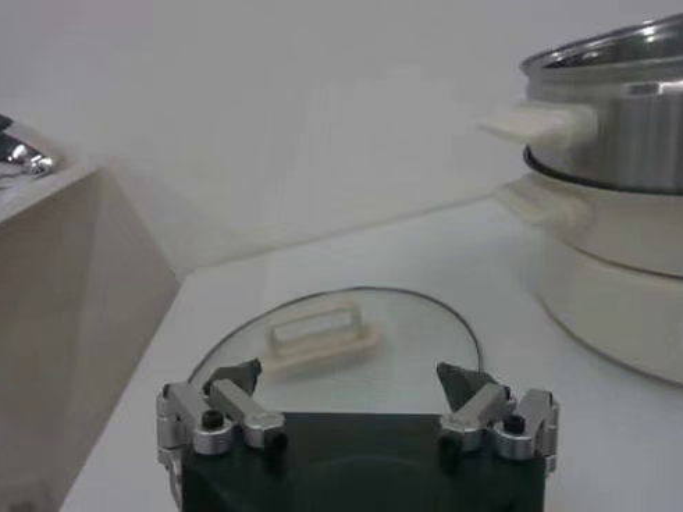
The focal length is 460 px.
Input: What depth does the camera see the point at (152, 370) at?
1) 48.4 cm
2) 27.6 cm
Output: 1
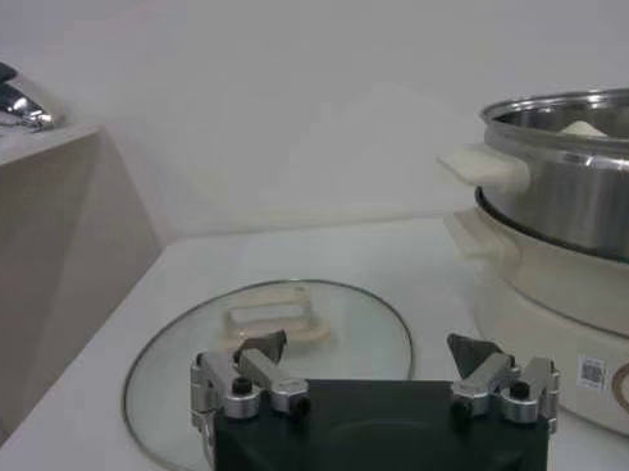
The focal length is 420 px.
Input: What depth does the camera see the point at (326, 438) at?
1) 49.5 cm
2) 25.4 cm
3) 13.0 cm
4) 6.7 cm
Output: 3
